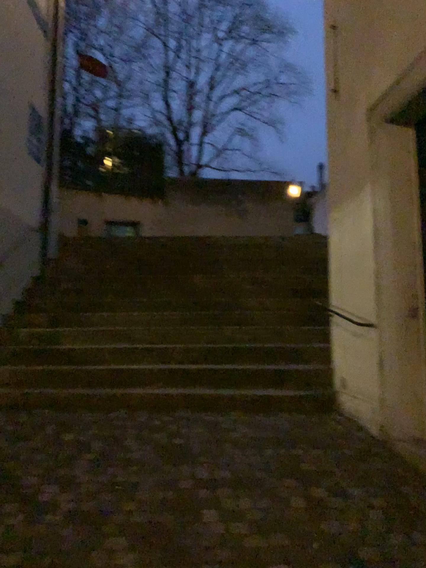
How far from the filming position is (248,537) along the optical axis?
2025 millimetres

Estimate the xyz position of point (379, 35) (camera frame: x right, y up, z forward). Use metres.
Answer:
(1.08, 1.56, 3.05)

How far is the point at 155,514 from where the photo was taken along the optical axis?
2.18 meters

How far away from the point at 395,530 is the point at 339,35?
341 centimetres

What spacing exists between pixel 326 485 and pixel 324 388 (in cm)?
170

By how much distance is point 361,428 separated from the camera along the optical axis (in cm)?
323

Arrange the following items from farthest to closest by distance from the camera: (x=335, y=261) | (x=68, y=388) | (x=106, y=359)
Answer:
(x=106, y=359), (x=68, y=388), (x=335, y=261)

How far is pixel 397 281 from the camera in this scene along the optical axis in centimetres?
299

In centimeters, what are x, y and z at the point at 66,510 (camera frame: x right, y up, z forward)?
(-68, -109, 222)

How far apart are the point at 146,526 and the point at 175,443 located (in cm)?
89

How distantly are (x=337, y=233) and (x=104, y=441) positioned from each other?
2261 millimetres

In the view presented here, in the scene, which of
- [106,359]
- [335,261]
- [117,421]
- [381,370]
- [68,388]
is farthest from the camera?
[106,359]

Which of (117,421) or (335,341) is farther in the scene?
(335,341)

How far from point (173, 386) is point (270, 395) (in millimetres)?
843

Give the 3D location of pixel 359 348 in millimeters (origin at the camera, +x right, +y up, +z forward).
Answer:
(1028, -492, 3305)

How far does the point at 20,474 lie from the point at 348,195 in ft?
9.20

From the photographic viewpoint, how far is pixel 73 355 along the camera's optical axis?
15.3ft

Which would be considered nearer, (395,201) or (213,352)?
(395,201)

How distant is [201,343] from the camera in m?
4.89

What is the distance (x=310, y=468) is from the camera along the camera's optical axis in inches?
104

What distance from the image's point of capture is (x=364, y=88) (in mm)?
3271

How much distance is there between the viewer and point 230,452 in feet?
9.38

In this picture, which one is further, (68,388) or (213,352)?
(213,352)
